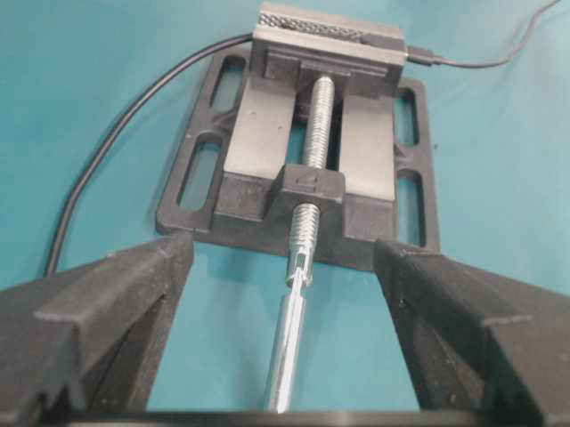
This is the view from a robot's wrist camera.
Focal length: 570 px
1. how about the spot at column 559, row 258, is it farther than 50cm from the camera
nope
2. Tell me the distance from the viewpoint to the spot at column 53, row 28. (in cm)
approx. 44cm
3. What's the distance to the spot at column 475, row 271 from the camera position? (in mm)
approx. 125mm
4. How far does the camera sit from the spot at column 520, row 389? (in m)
approx. 0.09m
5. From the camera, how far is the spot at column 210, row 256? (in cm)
approx. 32cm
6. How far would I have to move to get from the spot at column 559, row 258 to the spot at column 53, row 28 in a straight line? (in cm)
approx. 40cm
